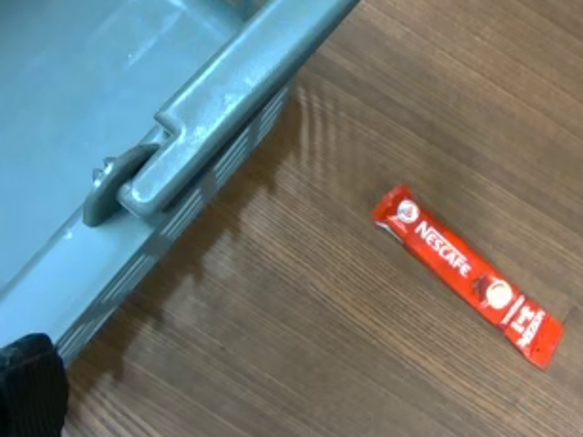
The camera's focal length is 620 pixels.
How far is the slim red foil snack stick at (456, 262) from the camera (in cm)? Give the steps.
Real size ≈ 15.5 cm
Edges: (385, 199), (553, 349)
Size in pixels = √((553 - 385)² + (349 - 199)²) = 225 px
Depth = focal length × real size / size in pixels = 620 × 15.5 / 225 = 42.7 cm
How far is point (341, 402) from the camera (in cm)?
39.6
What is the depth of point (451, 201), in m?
0.442
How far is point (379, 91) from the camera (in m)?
0.455
